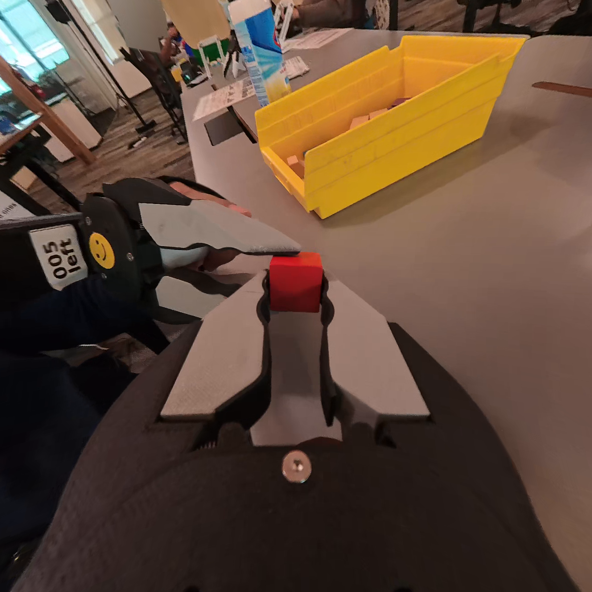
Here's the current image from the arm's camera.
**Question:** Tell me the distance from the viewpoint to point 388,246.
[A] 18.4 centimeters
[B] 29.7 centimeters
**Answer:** [B] 29.7 centimeters

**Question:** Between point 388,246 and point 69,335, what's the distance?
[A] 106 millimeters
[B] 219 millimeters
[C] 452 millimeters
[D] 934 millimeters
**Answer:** [C] 452 millimeters

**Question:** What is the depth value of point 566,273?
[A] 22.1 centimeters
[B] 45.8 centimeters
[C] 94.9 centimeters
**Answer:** [A] 22.1 centimeters

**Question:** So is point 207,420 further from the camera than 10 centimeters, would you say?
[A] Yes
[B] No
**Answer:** [B] No

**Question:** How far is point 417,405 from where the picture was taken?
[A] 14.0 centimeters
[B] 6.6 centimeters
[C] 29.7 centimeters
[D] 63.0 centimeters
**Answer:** [B] 6.6 centimeters

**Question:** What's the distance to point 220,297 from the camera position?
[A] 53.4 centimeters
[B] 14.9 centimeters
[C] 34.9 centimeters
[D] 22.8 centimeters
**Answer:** [B] 14.9 centimeters

